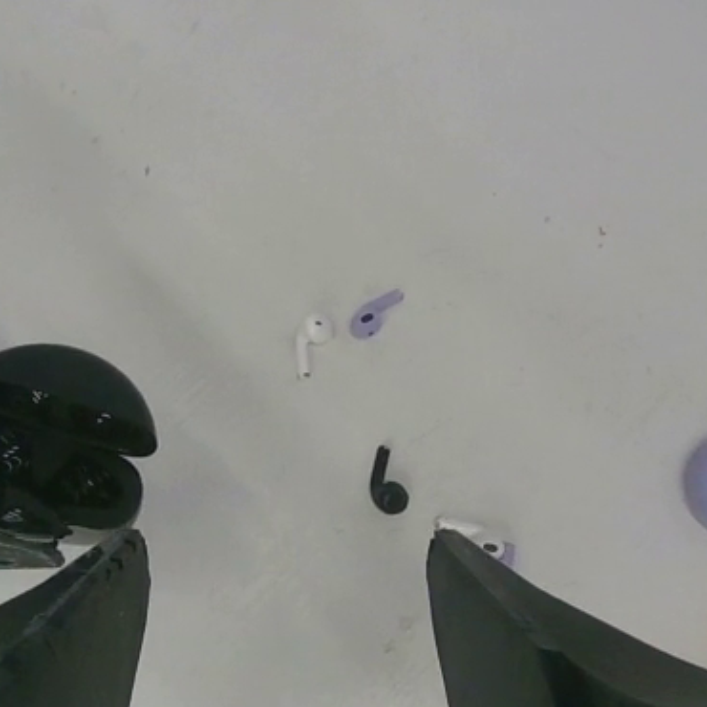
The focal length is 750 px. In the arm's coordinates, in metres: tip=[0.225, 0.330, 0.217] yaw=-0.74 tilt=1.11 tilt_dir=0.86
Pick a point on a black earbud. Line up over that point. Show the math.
Black earbud: pixel (392, 499)
Where the gripper would land: (320, 594)
Error right in the picture: about 0.034 m
Error up in the picture: about 0.043 m
Picture right, in the arm's axes = (cos(yaw), sin(yaw)) = (cos(-0.74), sin(-0.74)) = (0.738, -0.674)
Picture up, in the arm's axes = (-sin(yaw), cos(yaw)) = (0.674, 0.738)
Move = error right * picture right + error up * picture up = 0.034 * (0.738, -0.674) + 0.043 * (0.674, 0.738) = (0.054, 0.009) m
New position = tip + move = (0.225, 0.330) + (0.054, 0.009) = (0.279, 0.339) m
Length of the move = sqrt(0.054^2 + 0.009^2) = 0.055 m
Lined up before moving (within 0.02 m)? 0.055 >= 0.02, so no
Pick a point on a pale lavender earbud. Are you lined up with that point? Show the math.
Pale lavender earbud: pixel (365, 323)
Where the gripper would land: (320, 594)
Error right in the picture: about 0.023 m
Error up in the picture: about 0.127 m
Picture right, in the arm's axes = (cos(yaw), sin(yaw)) = (cos(-0.74), sin(-0.74)) = (0.738, -0.674)
Picture up, in the arm's axes = (-sin(yaw), cos(yaw)) = (0.674, 0.738)
Move = error right * picture right + error up * picture up = 0.023 * (0.738, -0.674) + 0.127 * (0.674, 0.738) = (0.103, 0.078) m
New position = tip + move = (0.225, 0.330) + (0.103, 0.078) = (0.328, 0.408) m
Length of the move = sqrt(0.103^2 + 0.078^2) = 0.129 m
Lined up (within 0.02 m)? 0.129 >= 0.02, so no
